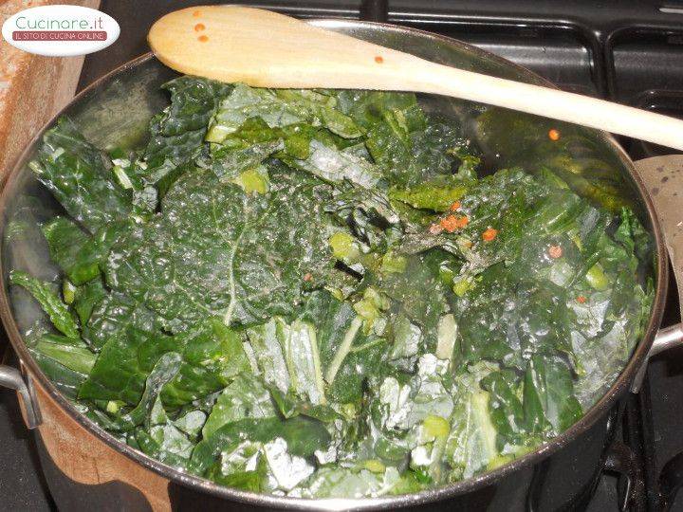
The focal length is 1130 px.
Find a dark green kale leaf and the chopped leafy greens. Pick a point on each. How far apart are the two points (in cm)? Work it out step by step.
Dark green kale leaf: at (225, 250), depth ≈ 41.9 cm
Chopped leafy greens: at (328, 290), depth ≈ 42.9 cm
Gap across the image ≈ 4.1 cm
Depth gap = 42.9 - 41.9 = 1.0 cm
Total distance = sqrt(gap across the image^2 + depth gap^2) = sqrt(4.1^2 + 1.0^2) = 4.2 cm
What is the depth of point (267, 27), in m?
0.441
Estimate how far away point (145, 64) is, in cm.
43.8
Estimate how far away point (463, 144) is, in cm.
47.2
